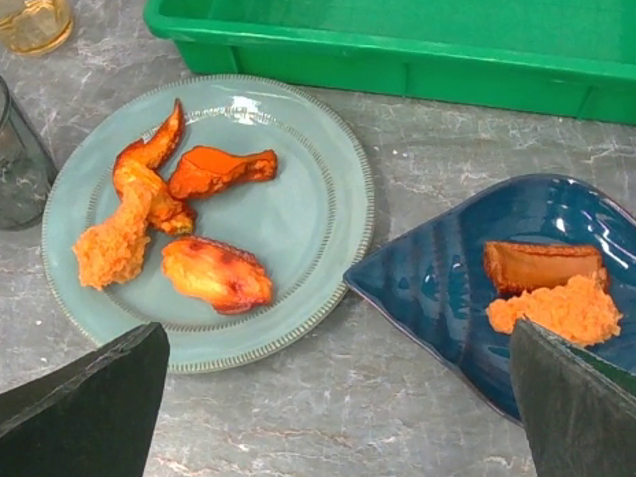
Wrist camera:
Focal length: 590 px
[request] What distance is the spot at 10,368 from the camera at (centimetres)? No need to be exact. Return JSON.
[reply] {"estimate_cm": 38}
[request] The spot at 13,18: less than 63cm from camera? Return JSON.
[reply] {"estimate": true}
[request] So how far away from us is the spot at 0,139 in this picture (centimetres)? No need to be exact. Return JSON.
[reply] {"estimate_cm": 35}
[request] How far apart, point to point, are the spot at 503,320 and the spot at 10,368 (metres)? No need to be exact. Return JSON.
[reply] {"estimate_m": 0.31}
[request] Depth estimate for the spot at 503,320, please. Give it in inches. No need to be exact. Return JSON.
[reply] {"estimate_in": 13}
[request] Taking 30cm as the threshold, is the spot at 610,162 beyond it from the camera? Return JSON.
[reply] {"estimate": true}
